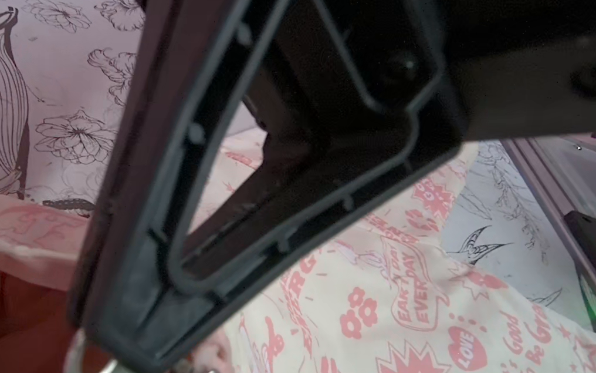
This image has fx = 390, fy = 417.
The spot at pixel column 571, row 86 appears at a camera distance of 8.2 centimeters.
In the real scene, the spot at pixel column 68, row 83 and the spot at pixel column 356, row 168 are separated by 30.5 centimeters, point to point.
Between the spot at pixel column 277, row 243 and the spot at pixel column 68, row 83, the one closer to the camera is the spot at pixel column 277, row 243.
